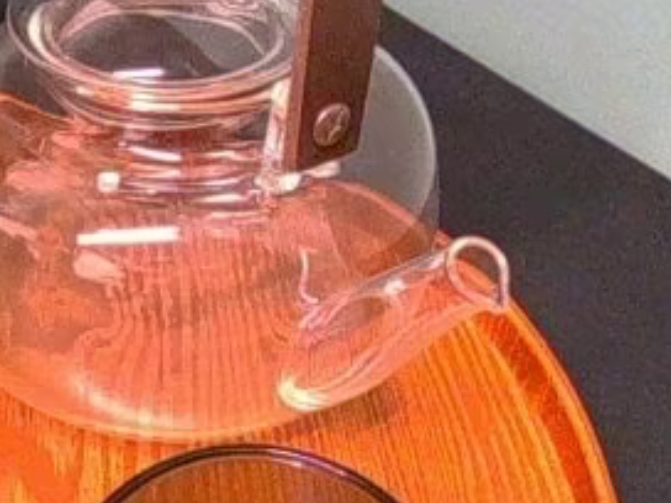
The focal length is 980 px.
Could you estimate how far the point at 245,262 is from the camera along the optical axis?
21.9cm

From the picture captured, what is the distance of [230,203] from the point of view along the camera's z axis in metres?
0.217

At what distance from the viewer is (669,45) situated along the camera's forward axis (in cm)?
38.0

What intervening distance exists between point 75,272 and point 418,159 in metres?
0.090

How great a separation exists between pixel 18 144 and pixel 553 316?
6.94 inches

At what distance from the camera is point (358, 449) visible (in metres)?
0.259

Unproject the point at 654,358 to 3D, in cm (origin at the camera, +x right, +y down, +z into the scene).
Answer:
(9.6, 3.3, 30.7)

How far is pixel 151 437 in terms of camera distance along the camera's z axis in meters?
0.241

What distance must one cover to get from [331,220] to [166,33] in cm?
5.9

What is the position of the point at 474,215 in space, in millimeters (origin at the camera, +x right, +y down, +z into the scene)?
(49, -12, 357)

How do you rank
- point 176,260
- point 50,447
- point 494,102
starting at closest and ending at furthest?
1. point 176,260
2. point 50,447
3. point 494,102

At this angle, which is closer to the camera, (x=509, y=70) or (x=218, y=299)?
(x=218, y=299)

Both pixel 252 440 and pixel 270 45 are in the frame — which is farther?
pixel 252 440

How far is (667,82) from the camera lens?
38.6 cm

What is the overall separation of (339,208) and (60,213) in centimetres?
6.4

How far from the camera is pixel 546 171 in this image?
385mm

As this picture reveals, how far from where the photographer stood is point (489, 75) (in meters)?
0.440

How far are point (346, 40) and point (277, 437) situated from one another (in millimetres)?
112

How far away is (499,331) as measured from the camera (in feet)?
0.970

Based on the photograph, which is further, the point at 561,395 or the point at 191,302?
the point at 561,395

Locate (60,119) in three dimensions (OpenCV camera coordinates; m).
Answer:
(-0.065, -0.031, 0.224)

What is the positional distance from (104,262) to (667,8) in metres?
0.250

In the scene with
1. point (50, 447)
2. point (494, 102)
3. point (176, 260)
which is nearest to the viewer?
point (176, 260)
